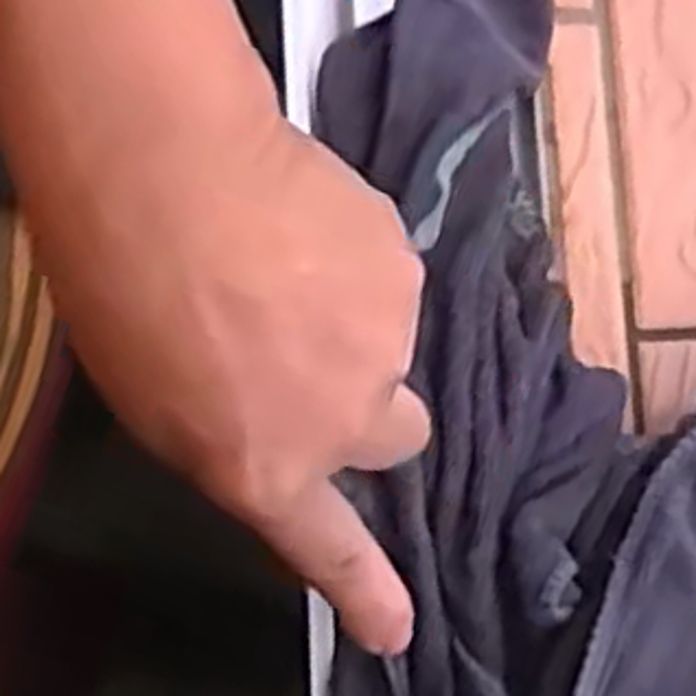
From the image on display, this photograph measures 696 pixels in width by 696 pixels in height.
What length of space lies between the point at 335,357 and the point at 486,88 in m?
0.132

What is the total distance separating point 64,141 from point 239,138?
36 millimetres

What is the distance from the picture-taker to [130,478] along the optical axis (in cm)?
100.8

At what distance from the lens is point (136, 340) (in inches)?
11.32

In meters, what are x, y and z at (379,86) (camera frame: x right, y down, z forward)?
(0.009, -0.076, 0.398)

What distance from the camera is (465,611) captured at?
37.1cm

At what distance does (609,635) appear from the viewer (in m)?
0.363

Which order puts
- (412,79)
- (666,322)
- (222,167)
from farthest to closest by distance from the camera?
1. (666,322)
2. (412,79)
3. (222,167)

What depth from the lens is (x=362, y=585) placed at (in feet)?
1.094

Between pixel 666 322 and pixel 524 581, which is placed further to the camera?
pixel 666 322

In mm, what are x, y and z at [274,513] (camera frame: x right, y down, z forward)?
(-16, 37, 299)

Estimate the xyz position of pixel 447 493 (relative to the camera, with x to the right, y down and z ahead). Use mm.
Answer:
(28, 40, 372)

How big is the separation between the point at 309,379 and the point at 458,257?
0.098m

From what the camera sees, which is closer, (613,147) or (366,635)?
(366,635)

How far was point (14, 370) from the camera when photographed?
0.390m

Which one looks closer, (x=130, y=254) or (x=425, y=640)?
(x=130, y=254)

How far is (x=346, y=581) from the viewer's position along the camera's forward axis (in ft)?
1.080

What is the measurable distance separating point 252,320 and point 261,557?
752mm

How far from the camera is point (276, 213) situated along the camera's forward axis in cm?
28.5

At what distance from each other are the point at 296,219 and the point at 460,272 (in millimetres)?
100

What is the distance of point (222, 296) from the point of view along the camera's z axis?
0.284m

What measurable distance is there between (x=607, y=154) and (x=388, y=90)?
0.293ft

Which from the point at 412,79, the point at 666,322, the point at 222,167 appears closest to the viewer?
the point at 222,167
